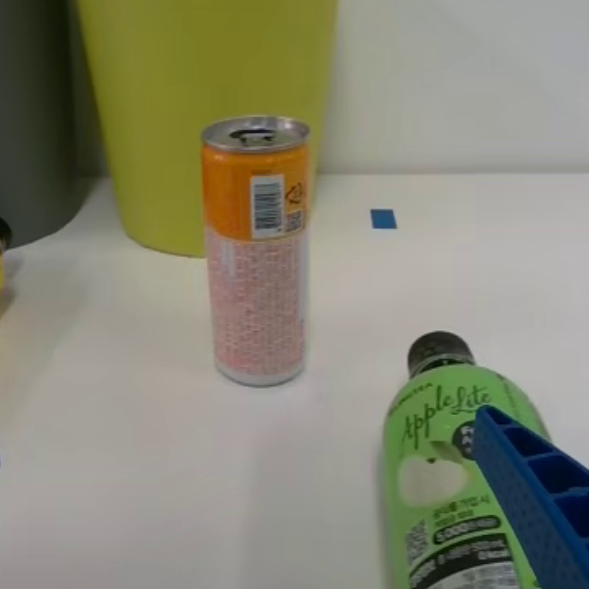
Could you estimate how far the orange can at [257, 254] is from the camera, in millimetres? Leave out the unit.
303
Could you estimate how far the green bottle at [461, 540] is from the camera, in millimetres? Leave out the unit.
187
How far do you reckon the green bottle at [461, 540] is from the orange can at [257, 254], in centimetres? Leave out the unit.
15.3
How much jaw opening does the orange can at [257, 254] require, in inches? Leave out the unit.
1.9
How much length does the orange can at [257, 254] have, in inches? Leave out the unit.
5.4
